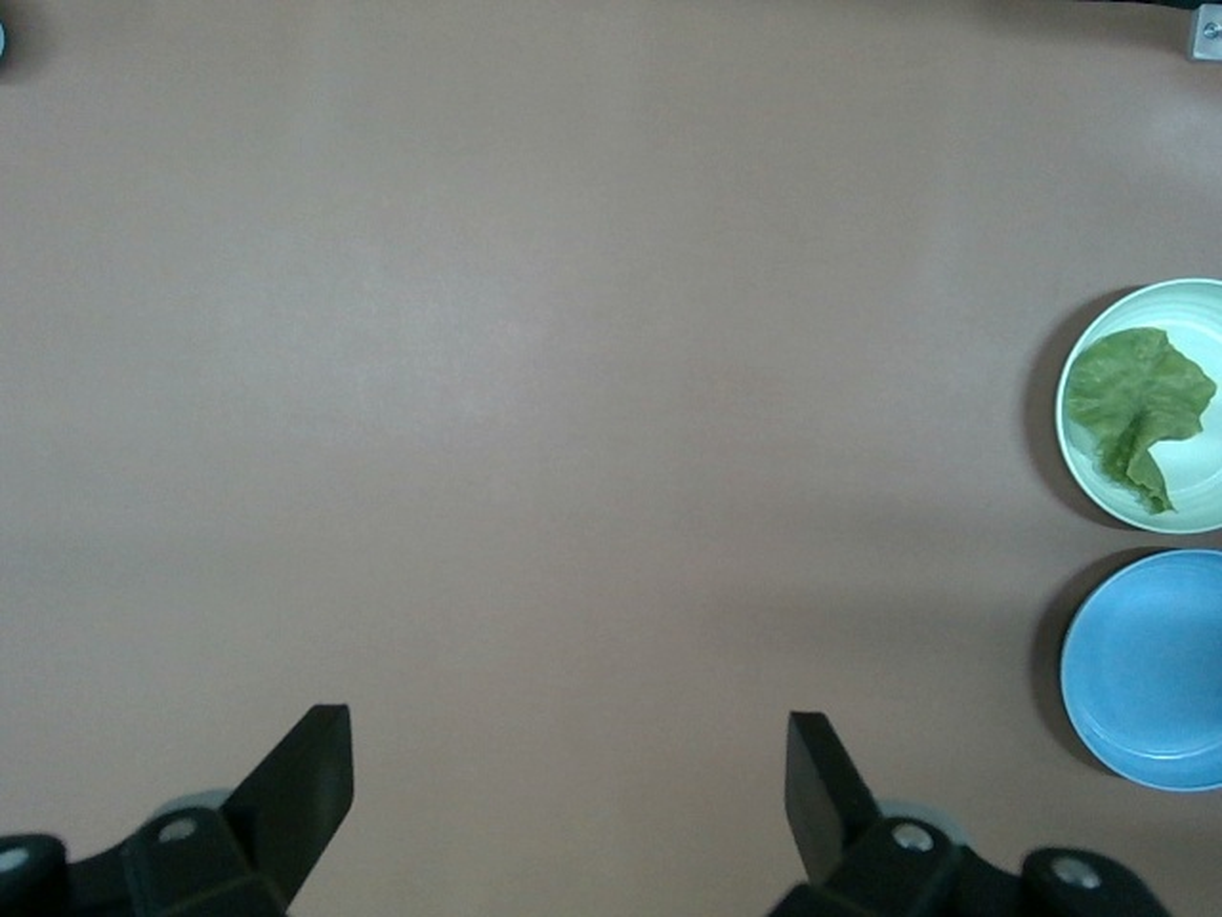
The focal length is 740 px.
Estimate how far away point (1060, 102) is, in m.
0.584
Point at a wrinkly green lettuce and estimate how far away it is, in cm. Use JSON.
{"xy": [1135, 390], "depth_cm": 58.8}
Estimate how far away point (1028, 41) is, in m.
0.582
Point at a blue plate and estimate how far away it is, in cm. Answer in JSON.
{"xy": [1142, 640], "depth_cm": 60.6}
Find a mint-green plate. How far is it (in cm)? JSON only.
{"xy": [1180, 306], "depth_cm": 58.4}
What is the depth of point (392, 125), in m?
0.601
